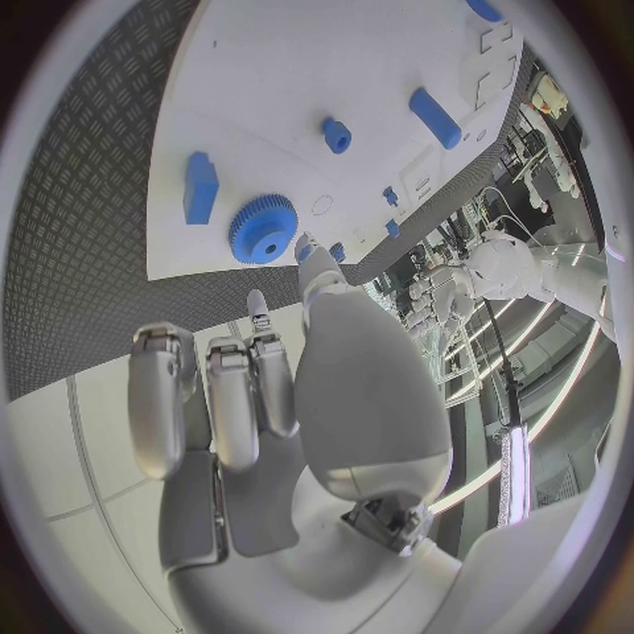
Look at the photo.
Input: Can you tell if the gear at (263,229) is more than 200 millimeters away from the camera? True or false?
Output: false
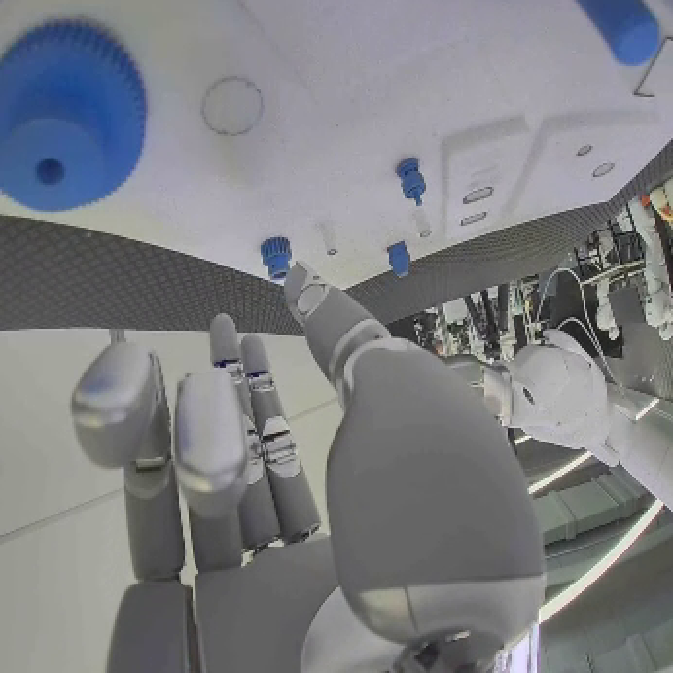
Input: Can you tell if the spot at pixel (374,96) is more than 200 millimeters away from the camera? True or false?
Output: false
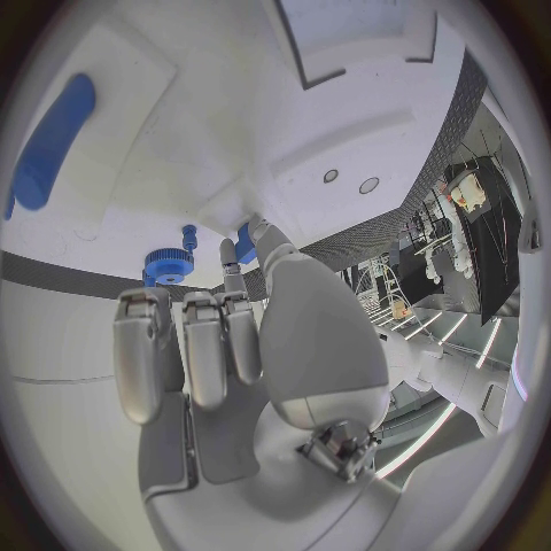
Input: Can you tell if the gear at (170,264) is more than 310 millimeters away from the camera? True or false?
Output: false
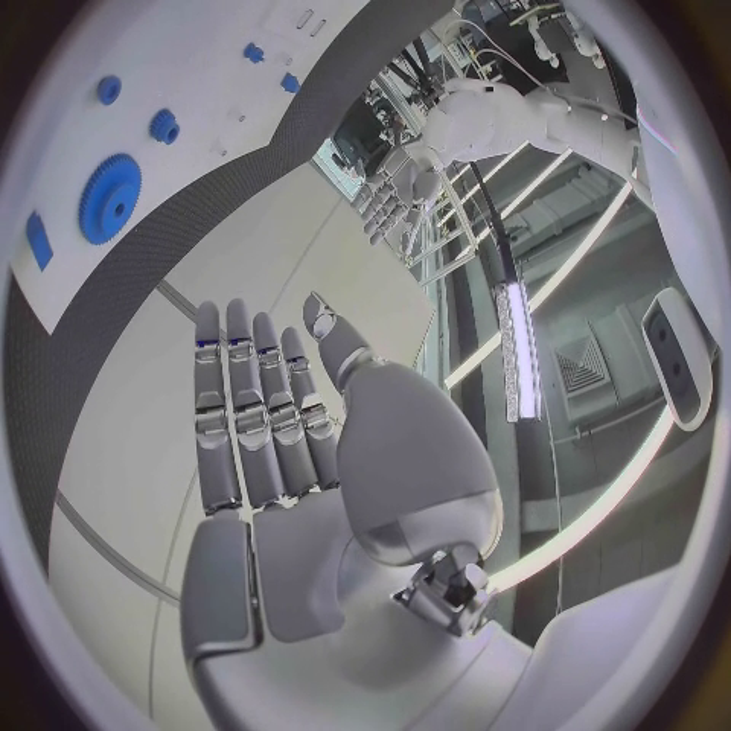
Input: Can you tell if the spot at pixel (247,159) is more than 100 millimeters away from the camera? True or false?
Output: true
